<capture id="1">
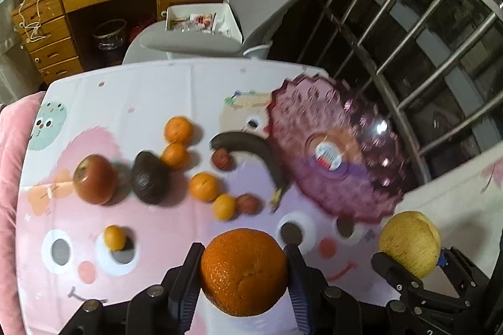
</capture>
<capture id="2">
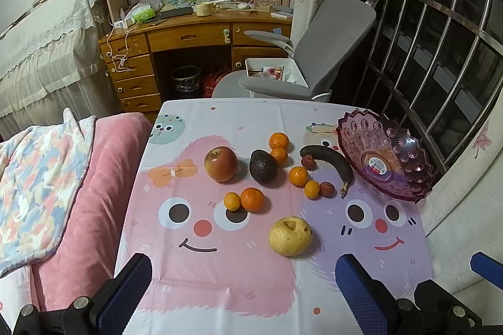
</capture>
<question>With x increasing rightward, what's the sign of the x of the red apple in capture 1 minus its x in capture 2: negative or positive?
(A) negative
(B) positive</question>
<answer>A</answer>
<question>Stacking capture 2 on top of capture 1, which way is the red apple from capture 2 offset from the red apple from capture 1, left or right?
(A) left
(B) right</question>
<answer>B</answer>
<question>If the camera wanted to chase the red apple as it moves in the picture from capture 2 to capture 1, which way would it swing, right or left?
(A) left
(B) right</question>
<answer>A</answer>
